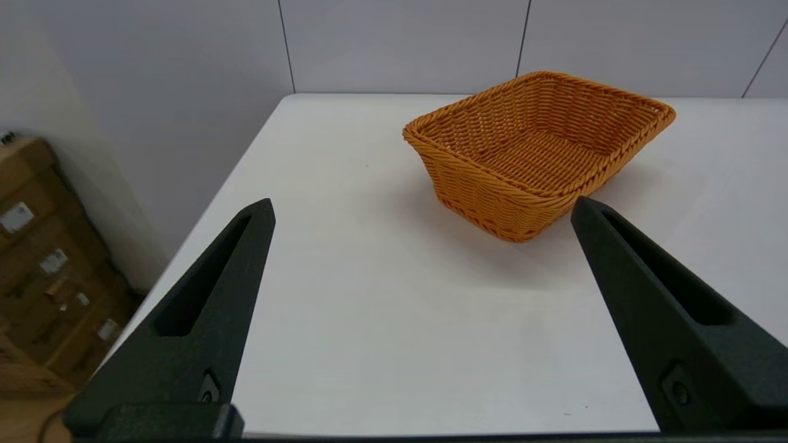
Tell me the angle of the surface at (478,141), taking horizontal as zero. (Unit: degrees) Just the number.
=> 78
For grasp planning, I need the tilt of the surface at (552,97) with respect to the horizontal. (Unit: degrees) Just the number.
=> 84
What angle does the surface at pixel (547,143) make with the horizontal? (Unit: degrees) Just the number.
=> 4
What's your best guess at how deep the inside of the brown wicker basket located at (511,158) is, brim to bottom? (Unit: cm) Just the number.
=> 8.5
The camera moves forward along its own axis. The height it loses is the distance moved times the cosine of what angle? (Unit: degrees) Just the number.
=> 50
